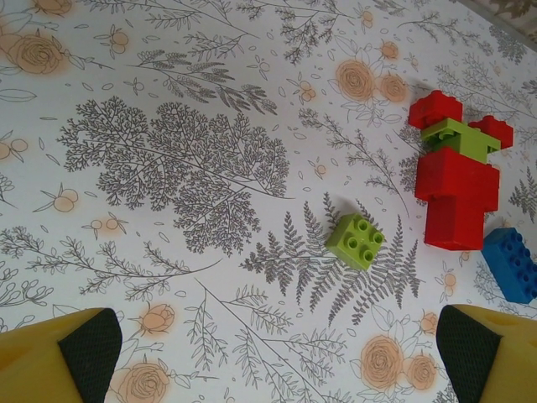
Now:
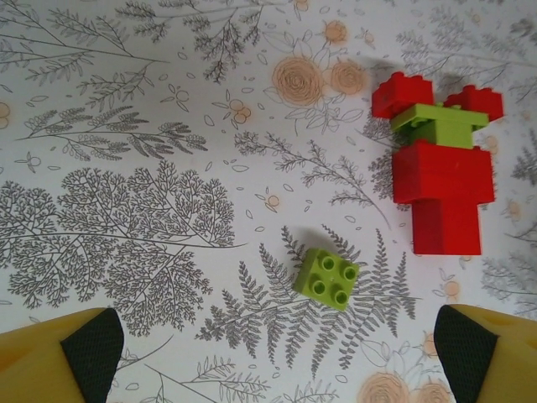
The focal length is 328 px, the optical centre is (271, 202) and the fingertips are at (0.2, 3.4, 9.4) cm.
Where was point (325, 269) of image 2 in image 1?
[360, 230]
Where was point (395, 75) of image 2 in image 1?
[435, 92]
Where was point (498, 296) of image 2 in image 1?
[486, 297]
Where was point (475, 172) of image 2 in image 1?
[485, 183]
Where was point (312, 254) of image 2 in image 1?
[347, 219]
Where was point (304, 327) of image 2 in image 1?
[329, 280]
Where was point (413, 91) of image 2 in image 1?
[447, 108]
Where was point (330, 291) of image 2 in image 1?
[359, 250]
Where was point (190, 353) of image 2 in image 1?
[232, 278]
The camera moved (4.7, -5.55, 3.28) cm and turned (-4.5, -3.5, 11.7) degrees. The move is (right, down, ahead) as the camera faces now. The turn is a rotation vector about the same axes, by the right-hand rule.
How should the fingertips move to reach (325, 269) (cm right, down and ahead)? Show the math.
In image 1: (360, 230)
Lens distortion: small
With the camera's turn undone = (360, 230) rotated by (4.5, 3.5, -11.7) degrees = (383, 184)
Shift in y = 184 - 269 = -85 px
Pixels from centre = 184 - 202 = -18 px
Depth = (focal length * move down - pixels from centre * move ahead) / shift = (328 * (-5.55) - (-18) * 3.28) / (-85) = (-1820.4 - (-59.04)) / (-85) = -1761.36 / (-85) = 20.7 cm
Right of the camera = (x - centre x) * depth / focal length = (325 - 271) * 20.7 / 328 = 3.4 cm
Down from the camera = (y - centre y) * depth / focal length = (269 - 202) * 20.7 / 328 = 4.2 cm
Offset = (right, down, depth) - fingertips = (3.4, 4.2, 20.7) - (0.2, 3.4, 9.4) = (3.2, 0.8, 11.3) cm
Would closing now pinch that exact spot? no
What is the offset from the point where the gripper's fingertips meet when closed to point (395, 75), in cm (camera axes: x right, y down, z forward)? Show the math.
In image 1: (435, 92)
Lens distortion: small
With the camera's turn undone = (435, 92) rotated by (4.5, 3.5, -11.7) degrees = (436, 23)
Shift in y = 23 - 75 = -52 px
Pixels from centre = 23 - 202 = -179 px
Depth = (focal length * move down - pixels from centre * move ahead) / shift = (328 * (-5.55) - (-179) * 3.28) / (-52) = (-1820.4 - (-587.12)) / (-52) = -1233.28 / (-52) = 23.7 cm
Right of the camera = (x - centre x) * depth / focal length = (395 - 271) * 23.7 / 328 = 9.0 cm
Down from the camera = (y - centre y) * depth / focal length = (75 - 202) * 23.7 / 328 = -9.2 cm
Offset = (right, down, depth) - fingertips = (9.0, -9.2, 23.7) - (0.2, 3.4, 9.4) = (8.8, -12.6, 14.3) cm
Would closing now pinch that exact spot? no
